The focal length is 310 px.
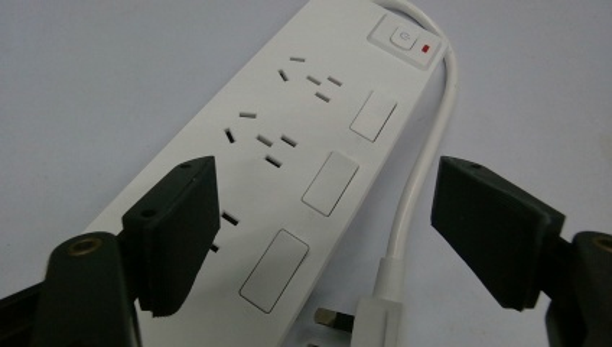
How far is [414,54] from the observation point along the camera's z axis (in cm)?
17.4

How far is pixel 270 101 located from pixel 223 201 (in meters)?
0.054

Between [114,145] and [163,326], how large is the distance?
3.82 inches

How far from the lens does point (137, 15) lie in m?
0.196

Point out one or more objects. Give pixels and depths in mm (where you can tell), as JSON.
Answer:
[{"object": "plug", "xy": [371, 318], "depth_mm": 110}, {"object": "power strip", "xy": [289, 145], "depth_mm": 143}, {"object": "cable", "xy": [425, 158]}]

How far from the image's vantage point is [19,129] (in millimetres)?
156

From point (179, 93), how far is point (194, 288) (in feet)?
0.364

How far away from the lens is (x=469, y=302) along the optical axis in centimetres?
14.7

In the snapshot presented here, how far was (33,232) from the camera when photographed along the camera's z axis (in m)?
0.138

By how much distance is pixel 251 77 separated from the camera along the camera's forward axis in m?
0.157

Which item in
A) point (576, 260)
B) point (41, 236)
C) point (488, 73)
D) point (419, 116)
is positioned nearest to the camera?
point (576, 260)

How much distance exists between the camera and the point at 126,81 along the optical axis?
6.90 inches

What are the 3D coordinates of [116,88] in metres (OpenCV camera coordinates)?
(-0.105, -0.047, 0.172)

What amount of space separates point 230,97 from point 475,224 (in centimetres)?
11.7

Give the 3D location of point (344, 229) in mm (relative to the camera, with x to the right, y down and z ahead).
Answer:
(16, 23, 130)

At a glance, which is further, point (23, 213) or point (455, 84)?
point (455, 84)

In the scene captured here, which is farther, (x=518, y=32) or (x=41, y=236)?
(x=518, y=32)

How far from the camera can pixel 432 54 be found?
0.175 metres
